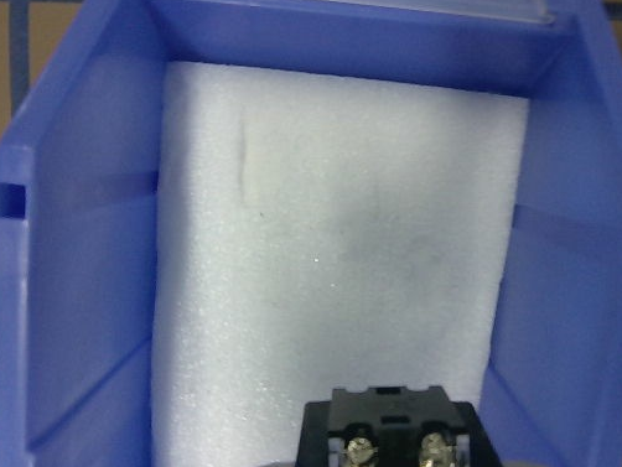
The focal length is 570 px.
Camera distance of pixel (392, 278) in mm? No need to be exact. Don't use digits.
=> Two hundred ninety-one millimetres.
Tell which is farther away: pixel (24, 411) or pixel (211, 65).
=> Pixel (211, 65).
Relative to the camera, is pixel (528, 36) nearer than pixel (467, 420)?
=> No.
need distance pixel (528, 36) to pixel (392, 278)
[mm] No need to be exact. Don't use digits.
=> One hundred twenty-nine millimetres.
Pixel (1, 161) is it farther from camera than pixel (418, 394)?
=> Yes.
